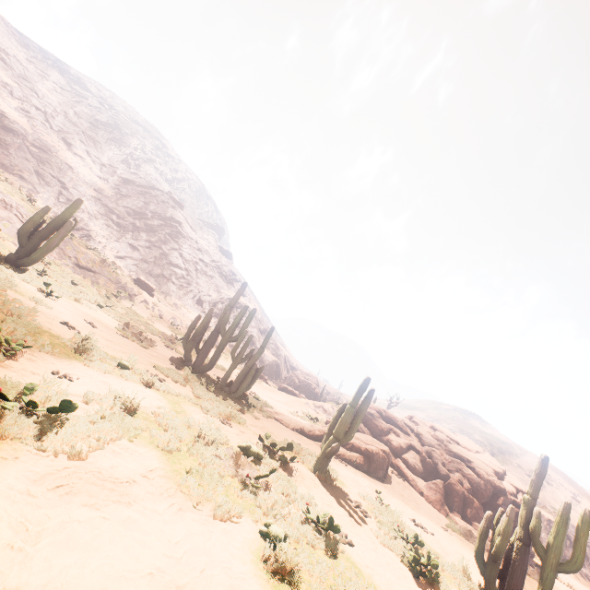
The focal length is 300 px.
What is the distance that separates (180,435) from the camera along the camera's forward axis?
616cm

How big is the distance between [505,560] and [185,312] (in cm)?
3832

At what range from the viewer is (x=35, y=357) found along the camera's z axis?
20.0 ft

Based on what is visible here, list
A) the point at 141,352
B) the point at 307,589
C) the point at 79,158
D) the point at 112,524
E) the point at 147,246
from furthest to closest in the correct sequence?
1. the point at 79,158
2. the point at 147,246
3. the point at 141,352
4. the point at 307,589
5. the point at 112,524

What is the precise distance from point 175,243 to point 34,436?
165ft

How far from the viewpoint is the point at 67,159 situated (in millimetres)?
45312

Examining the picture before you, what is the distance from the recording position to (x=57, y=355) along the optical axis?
21.6 ft

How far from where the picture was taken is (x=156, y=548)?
10.2 feet

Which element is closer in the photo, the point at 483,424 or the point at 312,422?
the point at 312,422

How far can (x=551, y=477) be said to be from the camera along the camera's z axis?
196ft

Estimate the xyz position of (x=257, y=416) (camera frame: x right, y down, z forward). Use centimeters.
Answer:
(-166, 540, 1313)

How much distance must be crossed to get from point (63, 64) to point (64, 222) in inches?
3328

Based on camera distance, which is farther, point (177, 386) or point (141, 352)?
point (141, 352)

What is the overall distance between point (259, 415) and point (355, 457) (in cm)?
537

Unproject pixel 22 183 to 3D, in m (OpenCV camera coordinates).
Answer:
(-30.59, -12.47, 33.12)

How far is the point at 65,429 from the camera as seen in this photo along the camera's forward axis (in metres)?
4.04

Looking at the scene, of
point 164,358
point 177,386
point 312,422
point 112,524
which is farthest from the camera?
point 312,422

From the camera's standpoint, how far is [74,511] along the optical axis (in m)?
2.99

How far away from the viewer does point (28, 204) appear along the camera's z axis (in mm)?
21312

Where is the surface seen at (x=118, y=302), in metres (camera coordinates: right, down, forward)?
(-13.51, 0.60, 22.58)

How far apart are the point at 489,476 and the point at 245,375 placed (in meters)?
16.1

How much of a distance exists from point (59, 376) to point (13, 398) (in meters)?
1.60
